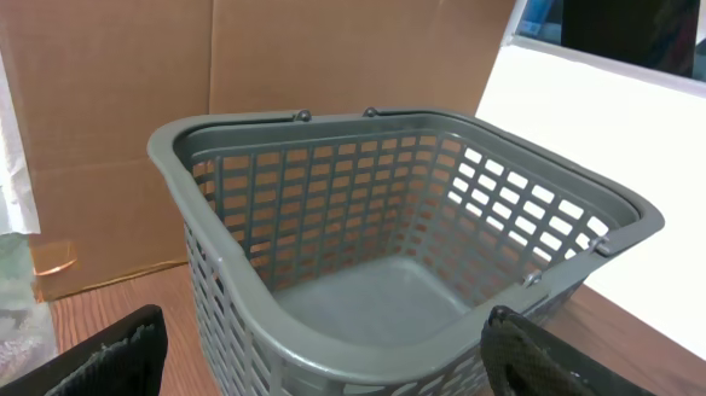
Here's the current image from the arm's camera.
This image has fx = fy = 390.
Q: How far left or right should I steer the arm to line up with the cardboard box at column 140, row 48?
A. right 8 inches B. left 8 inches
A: B. left 8 inches
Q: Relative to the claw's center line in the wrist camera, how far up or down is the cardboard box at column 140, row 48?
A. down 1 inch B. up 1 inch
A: B. up 1 inch
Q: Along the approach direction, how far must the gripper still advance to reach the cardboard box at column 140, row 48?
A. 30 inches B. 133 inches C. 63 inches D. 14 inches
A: D. 14 inches
